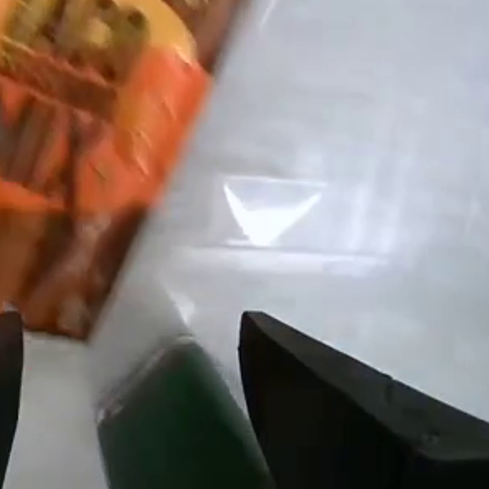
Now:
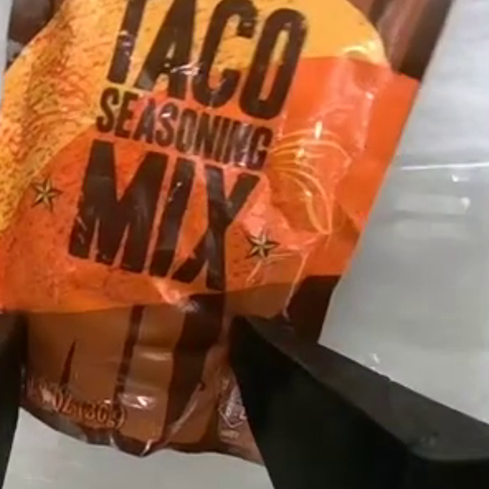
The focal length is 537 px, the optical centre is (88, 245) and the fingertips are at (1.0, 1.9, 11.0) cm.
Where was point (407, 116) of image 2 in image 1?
[203, 101]
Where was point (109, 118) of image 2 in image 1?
[3, 63]
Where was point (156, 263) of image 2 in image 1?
[28, 179]
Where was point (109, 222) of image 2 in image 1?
out of view
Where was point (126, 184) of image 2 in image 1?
[11, 115]
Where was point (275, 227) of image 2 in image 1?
[114, 166]
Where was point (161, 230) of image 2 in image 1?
[34, 154]
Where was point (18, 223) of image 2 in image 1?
out of view
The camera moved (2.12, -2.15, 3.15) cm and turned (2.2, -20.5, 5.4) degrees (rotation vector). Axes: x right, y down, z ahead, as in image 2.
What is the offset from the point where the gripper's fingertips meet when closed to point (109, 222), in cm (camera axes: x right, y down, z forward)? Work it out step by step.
Match in image 1: out of view, so can't triangulate
Estimated depth ≈ 9.6 cm
Right of the camera = (x - centre x) · depth / focal length = (109 - 88) · 9.6 / 537 = 0.4 cm
Down from the camera = (y - centre y) · depth / focal length = (222 - 245) · 9.6 / 537 = -0.4 cm
Offset = (right, down, depth) - fingertips = (0.4, -0.4, 9.6) - (1.0, 1.9, 11.0) = (-0.6, -2.3, -1.4) cm
Between the fingers? no
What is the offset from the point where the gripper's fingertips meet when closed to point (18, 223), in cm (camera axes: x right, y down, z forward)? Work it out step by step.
Match in image 1: out of view, so can't triangulate
Estimated depth ≈ 10.1 cm
Right of the camera = (x - centre x) · depth / focal length = (18 - 88) · 10.1 / 537 = -1.3 cm
Down from the camera = (y - centre y) · depth / focal length = (223 - 245) · 10.1 / 537 = -0.4 cm
Offset = (right, down, depth) - fingertips = (-1.3, -0.4, 10.1) - (1.0, 1.9, 11.0) = (-2.3, -2.3, -0.9) cm
Between the fingers? no
